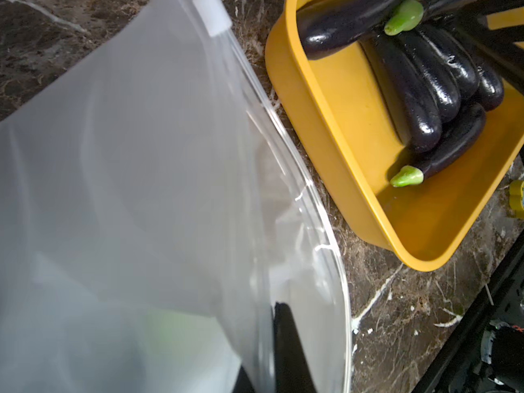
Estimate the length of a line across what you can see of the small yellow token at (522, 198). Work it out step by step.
Actual size: about 5.9 cm
Opposite edges: (522, 179), (522, 219)
Size in pixels = 219 - 179 = 40 px
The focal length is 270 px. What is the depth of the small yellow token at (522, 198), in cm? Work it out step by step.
Depth = focal length * actual size / size in pixels = 270 * 5.9 / 40 = 39.8 cm
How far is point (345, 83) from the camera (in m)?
0.29
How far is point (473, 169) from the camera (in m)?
0.30
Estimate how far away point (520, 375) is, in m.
0.30
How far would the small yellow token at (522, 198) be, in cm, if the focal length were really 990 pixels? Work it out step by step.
Depth = focal length * actual size / size in pixels = 990 * 5.9 / 40 = 146.0 cm
